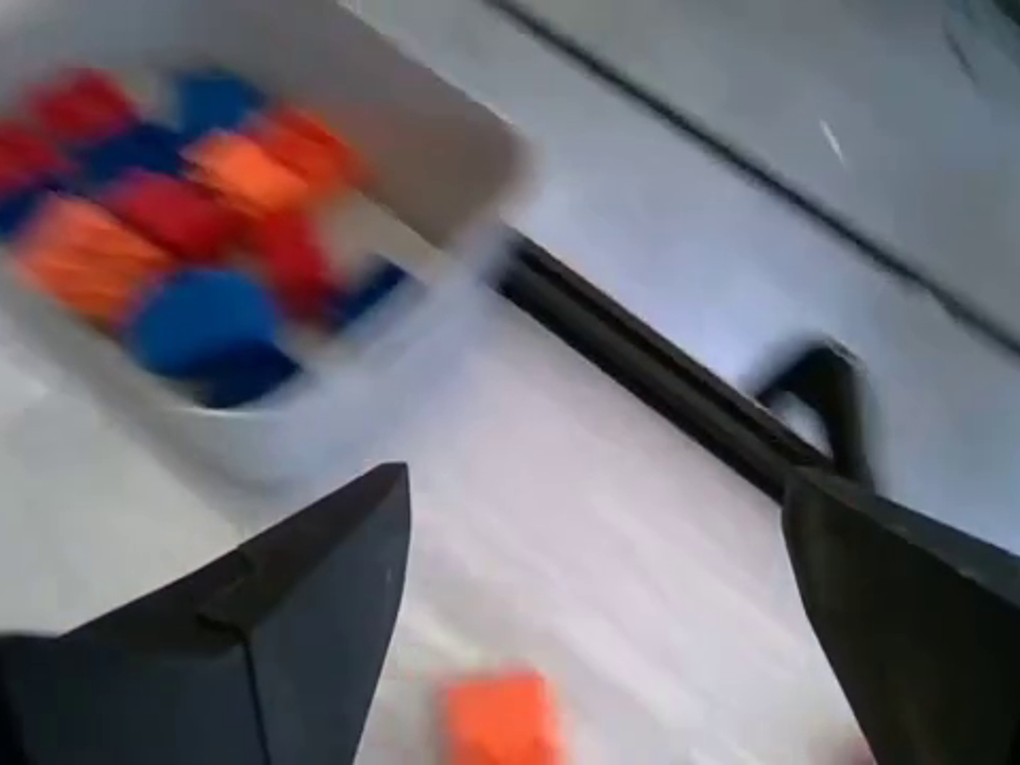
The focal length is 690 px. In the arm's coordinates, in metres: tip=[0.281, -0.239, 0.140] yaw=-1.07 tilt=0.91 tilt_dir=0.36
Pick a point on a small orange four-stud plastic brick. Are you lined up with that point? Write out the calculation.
Small orange four-stud plastic brick: pixel (498, 704)
Going straight down, the gripper lands at: (486, 651)
Gap right in the image ≈ 0.002 m
Gap up in the image ≈ -0.018 m
Image right, in the arm's axes = (cos(yaw), sin(yaw)) = (cos(-1.07), sin(-1.07)) = (0.480, -0.877)
Image up, in the arm's axes = (-sin(yaw), cos(yaw)) = (0.877, 0.480)
Move = gap right × image right + gap up × image up = 0.002 × (0.480, -0.877) + (-0.018) × (0.877, 0.480) = (-0.015, -0.010) m
Target = tip + move = (0.281, -0.239) + (-0.015, -0.010) = (0.266, -0.249) m
Length of the move = √((-0.015)² + (-0.010)²) = 0.018 m
Lined up (within 0.02 m)? 0.018 < 0.02, so yes
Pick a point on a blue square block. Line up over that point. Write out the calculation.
Blue square block: pixel (219, 98)
Going straight down, the gripper lands at: (486, 651)
Gap right in the image ≈ -0.122 m
Gap up in the image ≈ 0.201 m
Image right, in the arm's axes = (cos(yaw), sin(yaw)) = (cos(-1.07), sin(-1.07)) = (0.480, -0.877)
Image up, in the arm's axes = (-sin(yaw), cos(yaw)) = (0.877, 0.480)
Move = gap right × image right + gap up × image up = -0.122 × (0.480, -0.877) + 0.201 × (0.877, 0.480) = (0.118, 0.203) m
Target = tip + move = (0.281, -0.239) + (0.118, 0.203) = (0.399, -0.036) m
Length of the move = √(0.118² + 0.203²) = 0.235 m
Lined up before moving (within 0.02 m)? 0.235 ≥ 0.02, so no
